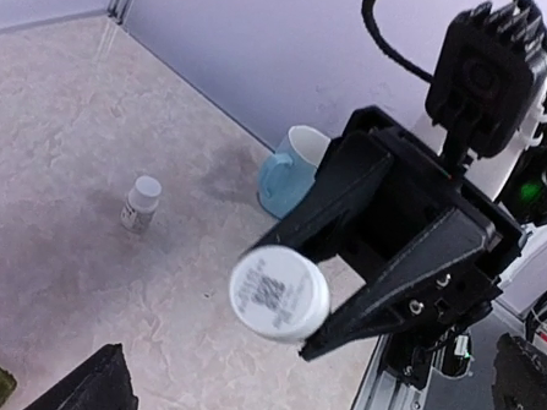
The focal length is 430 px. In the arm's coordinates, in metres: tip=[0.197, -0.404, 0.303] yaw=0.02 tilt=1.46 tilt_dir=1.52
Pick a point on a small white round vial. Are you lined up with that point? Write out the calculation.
Small white round vial: pixel (279, 295)
Where the gripper would land, going straight down: below the picture
Offset right in the picture ≈ -0.004 m
Offset up in the picture ≈ 0.029 m
Picture right, in the arm's axes = (cos(yaw), sin(yaw)) = (cos(0.02), sin(0.02)) = (1.000, 0.020)
Picture up, in the arm's axes = (-sin(yaw), cos(yaw)) = (-0.020, 1.000)
Move = offset right × picture right + offset up × picture up = -0.004 × (1.000, 0.020) + 0.029 × (-0.020, 1.000) = (-0.005, 0.029) m
Goal = tip + move = (0.197, -0.404) + (-0.005, 0.029) = (0.192, -0.375) m
Length of the move = √((-0.005)² + 0.029²) = 0.029 m
Lined up (within 0.02 m)? 0.029 ≥ 0.02, so no
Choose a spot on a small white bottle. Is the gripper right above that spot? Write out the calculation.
Small white bottle: pixel (141, 203)
Where the gripper would land, going straight down: below the picture
Offset right in the picture ≈ -0.059 m
Offset up in the picture ≈ 0.275 m
Picture right, in the arm's axes = (cos(yaw), sin(yaw)) = (cos(0.02), sin(0.02)) = (1.000, 0.020)
Picture up, in the arm's axes = (-sin(yaw), cos(yaw)) = (-0.020, 1.000)
Move = offset right × picture right + offset up × picture up = -0.059 × (1.000, 0.020) + 0.275 × (-0.020, 1.000) = (-0.065, 0.274) m
Goal = tip + move = (0.197, -0.404) + (-0.065, 0.274) = (0.132, -0.130) m
Length of the move = √((-0.065)² + 0.274²) = 0.282 m
Lined up (within 0.02 m)? 0.282 ≥ 0.02, so no
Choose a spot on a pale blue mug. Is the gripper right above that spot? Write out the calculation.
Pale blue mug: pixel (285, 179)
Where the gripper would land, going straight down: below the picture
Offset right in the picture ≈ 0.091 m
Offset up in the picture ≈ 0.382 m
Picture right, in the arm's axes = (cos(yaw), sin(yaw)) = (cos(0.02), sin(0.02)) = (1.000, 0.020)
Picture up, in the arm's axes = (-sin(yaw), cos(yaw)) = (-0.020, 1.000)
Move = offset right × picture right + offset up × picture up = 0.091 × (1.000, 0.020) + 0.382 × (-0.020, 1.000) = (0.083, 0.384) m
Goal = tip + move = (0.197, -0.404) + (0.083, 0.384) = (0.280, -0.020) m
Length of the move = √(0.083² + 0.384²) = 0.393 m
Lined up (within 0.02 m)? 0.393 ≥ 0.02, so no
